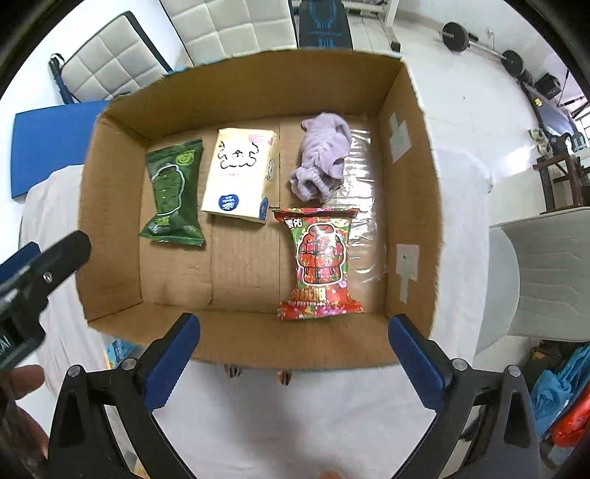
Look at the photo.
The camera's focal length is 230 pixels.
Input: Point to the red snack bag, then give the depth in inches.
Output: (319, 262), 8.1 inches
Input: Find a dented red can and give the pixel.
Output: not in view
Input: At what distance from the camera does the spot at pixel (268, 432) appear? (in inches) Just the number.
Output: 9.5
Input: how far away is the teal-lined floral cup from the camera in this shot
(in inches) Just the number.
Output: no teal-lined floral cup visible
